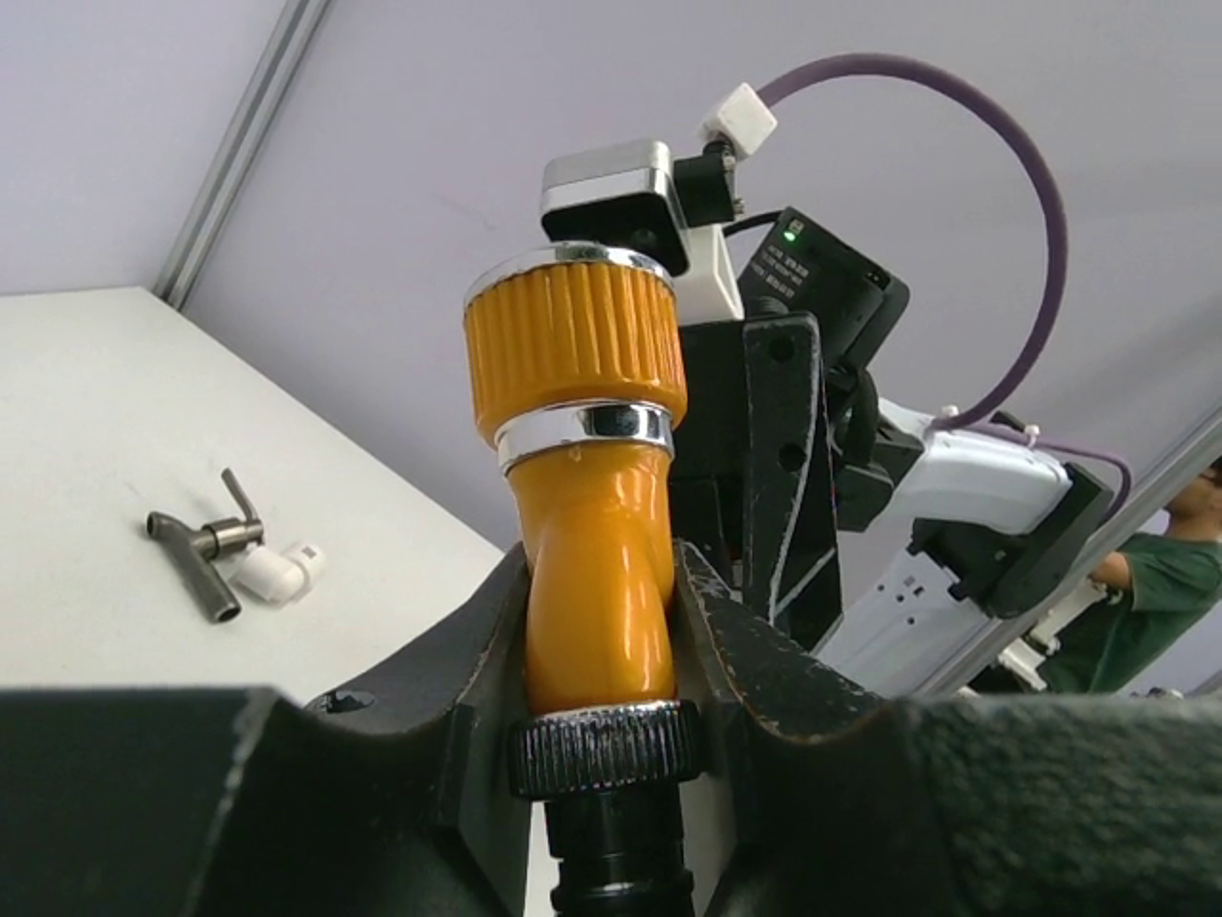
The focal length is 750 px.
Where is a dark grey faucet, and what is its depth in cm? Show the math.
Position in the image: (193, 549)
Endpoints: (181, 572), (261, 523)
Apparent size = √((261 − 181)² + (572 − 523)²) = 94 px
Real size ≈ 7.0 cm
Depth = focal length × real size ÷ apparent size = 750 × 7.0 ÷ 94 = 55.9 cm
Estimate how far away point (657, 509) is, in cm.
12.1
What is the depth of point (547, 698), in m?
0.102
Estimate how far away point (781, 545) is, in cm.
21.6
